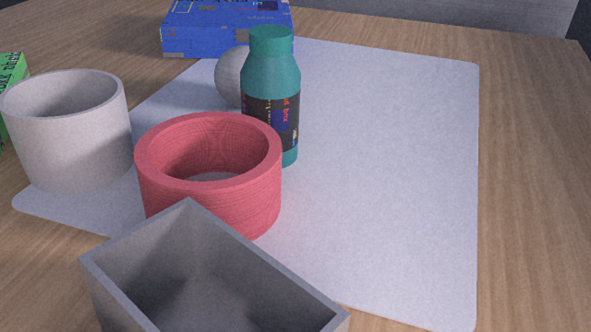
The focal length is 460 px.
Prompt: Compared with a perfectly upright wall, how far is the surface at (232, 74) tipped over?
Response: 27°

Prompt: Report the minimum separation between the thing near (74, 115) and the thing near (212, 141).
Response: 3.1 cm

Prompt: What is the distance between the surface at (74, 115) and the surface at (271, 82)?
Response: 12.9 cm

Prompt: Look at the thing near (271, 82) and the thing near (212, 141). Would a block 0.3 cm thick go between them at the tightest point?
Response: Yes

